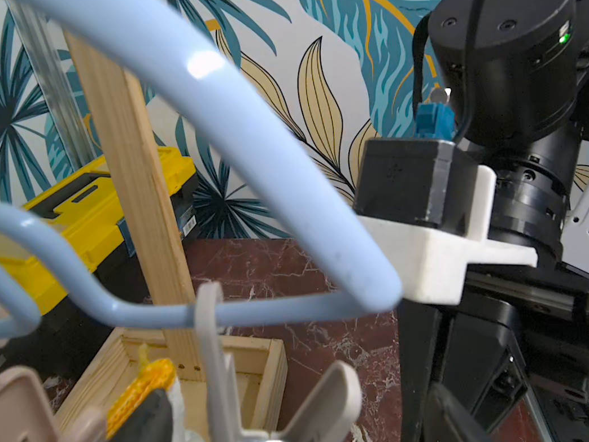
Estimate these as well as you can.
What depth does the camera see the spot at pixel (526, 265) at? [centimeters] Close to 16.3 cm.
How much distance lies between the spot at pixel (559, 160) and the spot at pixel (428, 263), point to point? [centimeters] About 14.0 cm.
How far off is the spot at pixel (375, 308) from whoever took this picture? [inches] Maybe 2.5 in.
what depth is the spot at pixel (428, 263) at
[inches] Estimated at 4.4 in.
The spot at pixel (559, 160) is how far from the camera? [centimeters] Approximately 19.8 cm.
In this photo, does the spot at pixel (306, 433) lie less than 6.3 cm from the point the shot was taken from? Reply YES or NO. NO
